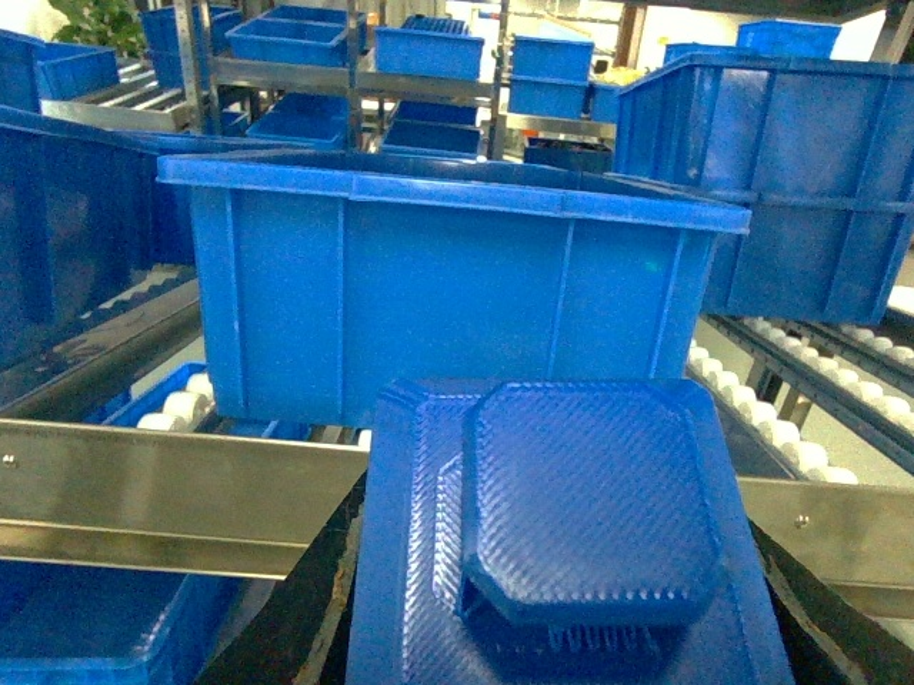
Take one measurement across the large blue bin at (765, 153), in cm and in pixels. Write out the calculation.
True size ≈ 32.4 cm
Edge pixels: (759, 314), (769, 59)
Size in pixels = sqrt((769 - 759)^2 + (314 - 59)^2) = 255 px
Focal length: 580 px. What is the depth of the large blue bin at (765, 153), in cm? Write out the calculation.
Distance from the camera = focal length * true size / size in pixels = 580 * 32.4 / 255 = 73.7 cm
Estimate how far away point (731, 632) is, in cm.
6.5
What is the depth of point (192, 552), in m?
0.346
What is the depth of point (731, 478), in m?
0.068
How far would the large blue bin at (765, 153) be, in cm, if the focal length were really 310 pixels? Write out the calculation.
Distance from the camera = focal length * true size / size in pixels = 310 * 32.4 / 255 = 39.4 cm
